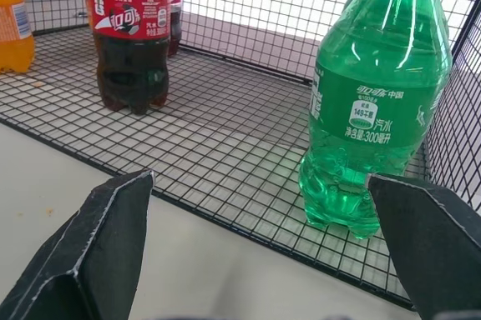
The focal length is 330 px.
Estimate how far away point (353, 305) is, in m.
0.165
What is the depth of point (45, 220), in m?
0.191
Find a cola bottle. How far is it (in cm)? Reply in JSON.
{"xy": [131, 29], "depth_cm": 26.7}
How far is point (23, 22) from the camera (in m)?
0.336
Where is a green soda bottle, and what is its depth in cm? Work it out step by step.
Location: (377, 100)
Edge pixels: (314, 70), (438, 100)
Span in pixels = sqrt((438 - 314)^2 + (100 - 70)^2) = 128 px
True span: about 5.8 cm
Distance from the camera = focal length * true span / span in pixels = 330 * 5.8 / 128 = 15.0 cm
